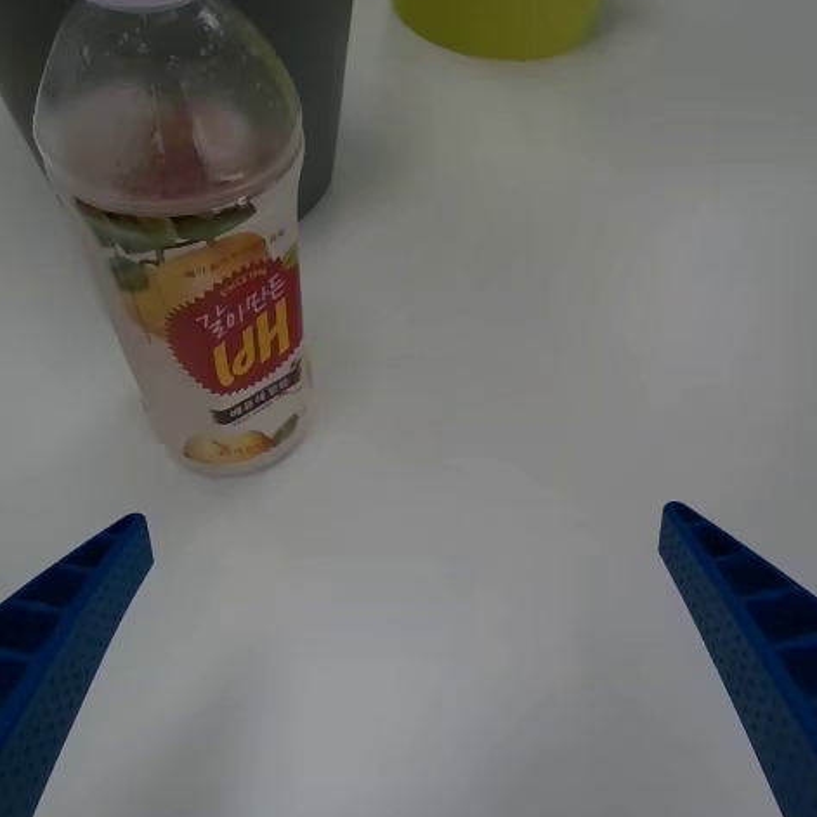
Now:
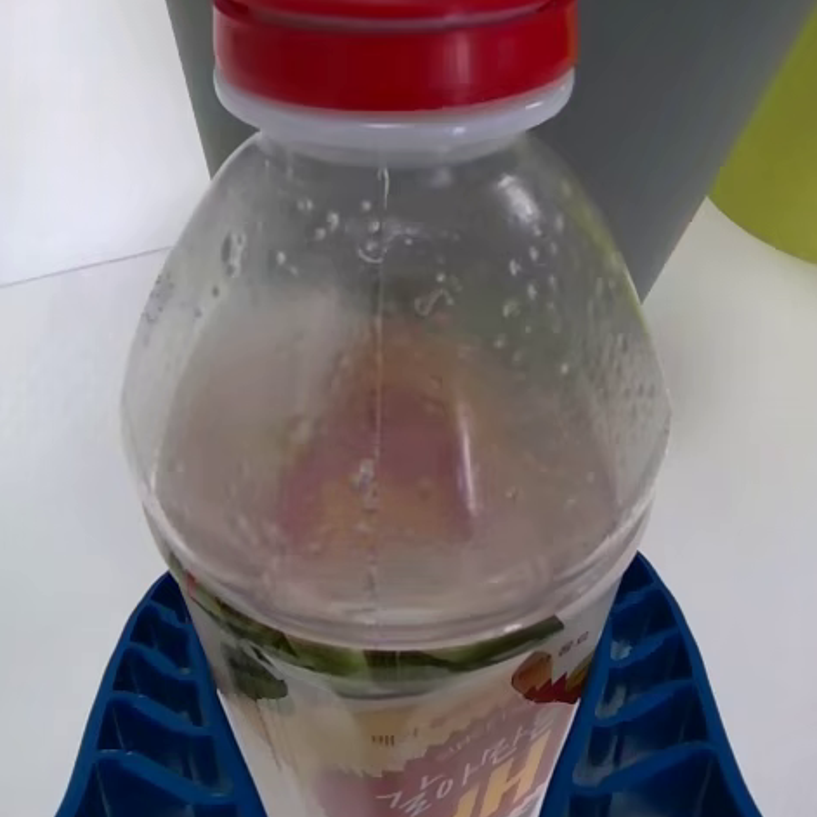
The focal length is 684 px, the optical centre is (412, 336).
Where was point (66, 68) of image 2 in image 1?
out of view
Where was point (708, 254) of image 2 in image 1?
[416, 66]
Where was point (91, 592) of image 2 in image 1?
out of view
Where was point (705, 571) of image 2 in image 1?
[432, 274]
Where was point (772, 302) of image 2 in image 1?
[466, 93]
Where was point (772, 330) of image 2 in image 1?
[467, 113]
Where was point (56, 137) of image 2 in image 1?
out of view
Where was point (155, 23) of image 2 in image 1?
out of view
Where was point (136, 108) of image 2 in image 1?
out of view
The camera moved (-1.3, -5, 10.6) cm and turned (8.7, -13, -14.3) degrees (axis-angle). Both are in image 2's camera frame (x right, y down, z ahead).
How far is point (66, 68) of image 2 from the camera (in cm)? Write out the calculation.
Match in image 1: out of view, so can't triangulate
Depth ≈ 41.6 cm
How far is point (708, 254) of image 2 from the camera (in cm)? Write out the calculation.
Match in image 1: (416, 66)
Lens distortion: small
With the camera's turn undone = (416, 66) rotated by (-8.7, 13, 14.3) degrees = (623, 200)
Parallax in x = 623 − 708 = -85 px
Pixels from centre = 623 − 412 = 211 px
Depth = (focal length × move right − pixels from centre × move ahead) ÷ parallax = (684 × (-1.3) − 211 × 10.6) ÷ (-85) = (-889.2 − 2236.6) ÷ (-85) = -3125.8 ÷ (-85) = 36.8 cm
